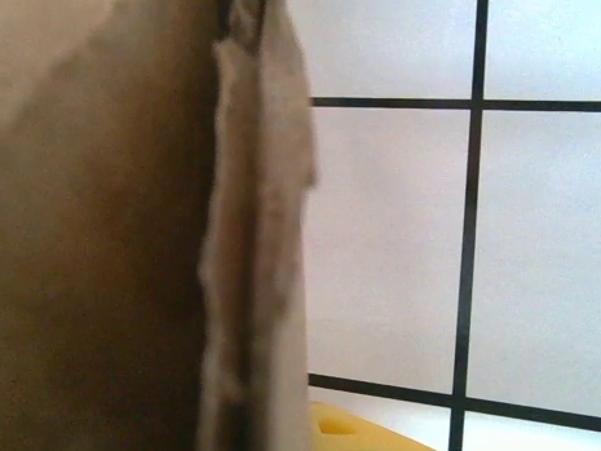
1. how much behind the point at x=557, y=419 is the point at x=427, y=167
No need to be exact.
By about 3 cm.
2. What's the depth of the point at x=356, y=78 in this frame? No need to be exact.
Somewhere near 19 cm.
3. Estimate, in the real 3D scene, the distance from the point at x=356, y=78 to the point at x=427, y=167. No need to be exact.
Roughly 4 cm.
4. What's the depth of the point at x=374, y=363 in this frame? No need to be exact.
About 16 cm.
